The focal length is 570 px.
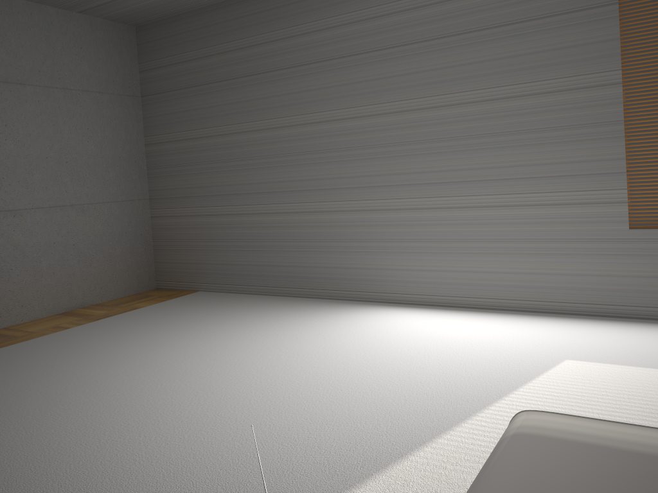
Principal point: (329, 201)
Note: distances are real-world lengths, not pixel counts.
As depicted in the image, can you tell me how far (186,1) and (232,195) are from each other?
2.09m

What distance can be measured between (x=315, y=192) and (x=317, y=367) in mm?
2287

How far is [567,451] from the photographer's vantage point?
1.31 m

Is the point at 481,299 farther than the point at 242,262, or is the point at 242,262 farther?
the point at 242,262

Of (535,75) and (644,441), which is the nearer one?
(644,441)

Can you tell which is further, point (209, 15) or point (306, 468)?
point (209, 15)

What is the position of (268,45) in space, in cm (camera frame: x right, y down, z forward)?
(-61, -158, 575)

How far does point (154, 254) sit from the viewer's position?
6840 millimetres

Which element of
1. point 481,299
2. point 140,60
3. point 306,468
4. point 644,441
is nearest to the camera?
point 644,441

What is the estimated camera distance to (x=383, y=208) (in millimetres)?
5198

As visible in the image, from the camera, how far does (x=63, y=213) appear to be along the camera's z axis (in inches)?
231

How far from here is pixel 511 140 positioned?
15.0 feet

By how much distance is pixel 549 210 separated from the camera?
14.6 ft

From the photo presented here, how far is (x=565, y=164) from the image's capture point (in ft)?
14.3

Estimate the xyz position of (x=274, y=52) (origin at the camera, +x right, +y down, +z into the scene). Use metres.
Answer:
(-0.55, -1.50, 5.71)

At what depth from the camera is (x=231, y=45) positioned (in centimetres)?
600

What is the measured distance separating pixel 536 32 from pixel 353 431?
3312 millimetres

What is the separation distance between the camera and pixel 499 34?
4.55 m

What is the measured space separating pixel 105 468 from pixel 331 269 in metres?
3.27

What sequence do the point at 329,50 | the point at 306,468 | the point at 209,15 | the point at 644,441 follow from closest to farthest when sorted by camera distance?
the point at 644,441 → the point at 306,468 → the point at 329,50 → the point at 209,15

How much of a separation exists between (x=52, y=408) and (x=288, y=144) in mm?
3260

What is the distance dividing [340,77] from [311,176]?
0.99 meters

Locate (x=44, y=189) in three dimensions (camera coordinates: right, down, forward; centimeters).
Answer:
(-285, -12, 570)
